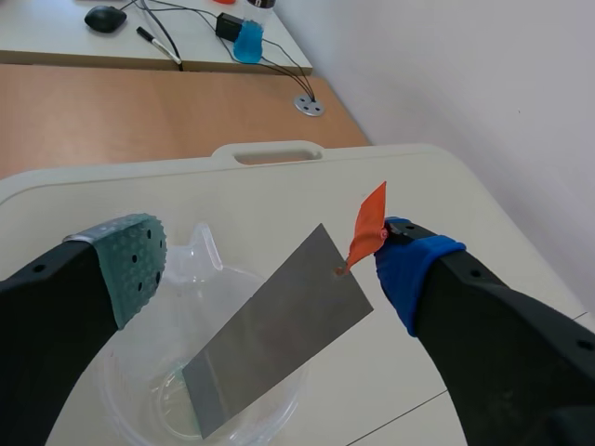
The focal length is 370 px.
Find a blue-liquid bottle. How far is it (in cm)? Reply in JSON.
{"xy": [248, 50], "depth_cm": 83.5}
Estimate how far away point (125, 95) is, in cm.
67.2
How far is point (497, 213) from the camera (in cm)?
44.9
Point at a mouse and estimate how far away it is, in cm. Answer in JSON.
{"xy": [104, 19], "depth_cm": 73.1}
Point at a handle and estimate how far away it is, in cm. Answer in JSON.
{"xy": [251, 153], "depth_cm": 38.5}
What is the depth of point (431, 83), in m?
0.66
